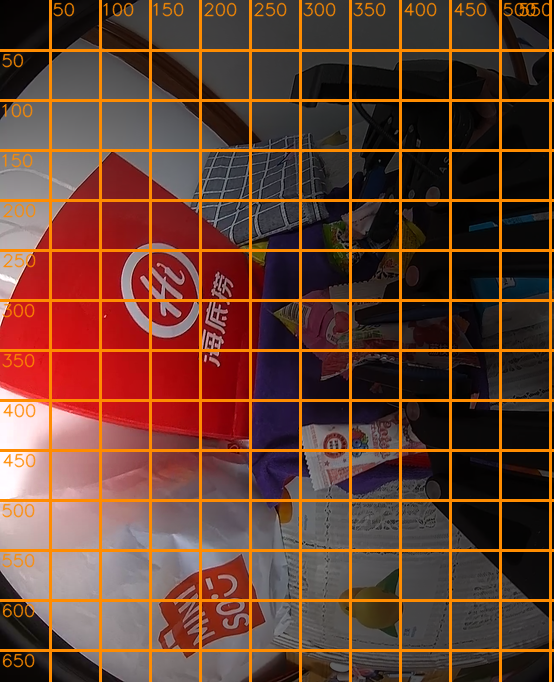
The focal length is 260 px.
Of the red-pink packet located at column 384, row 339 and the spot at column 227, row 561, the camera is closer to the red-pink packet located at column 384, row 339.
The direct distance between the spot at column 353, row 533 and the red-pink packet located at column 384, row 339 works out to 0.188 m.
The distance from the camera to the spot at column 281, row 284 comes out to 0.315 m.
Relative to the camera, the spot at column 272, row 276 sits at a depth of 0.312 m.
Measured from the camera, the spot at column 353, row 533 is 0.189 m away.
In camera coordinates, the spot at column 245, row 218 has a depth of 0.333 m.
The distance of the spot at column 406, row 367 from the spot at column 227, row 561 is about 0.186 m.
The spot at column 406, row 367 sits 0.091 m from the camera.
